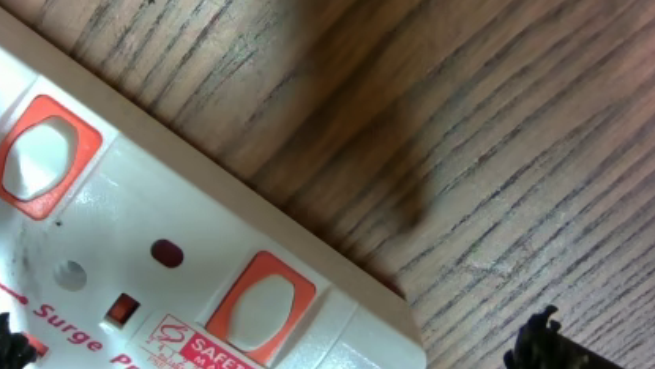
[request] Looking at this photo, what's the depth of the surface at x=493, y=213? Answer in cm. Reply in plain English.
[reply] 12.8 cm.
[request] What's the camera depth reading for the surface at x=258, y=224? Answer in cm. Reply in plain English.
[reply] I'd say 11.0 cm.
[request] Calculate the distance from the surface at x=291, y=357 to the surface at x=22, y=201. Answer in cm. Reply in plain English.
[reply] About 6.4 cm apart.
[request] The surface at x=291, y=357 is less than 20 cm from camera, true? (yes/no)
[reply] yes
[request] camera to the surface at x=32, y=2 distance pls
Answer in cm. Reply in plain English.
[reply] I'd say 10.5 cm.
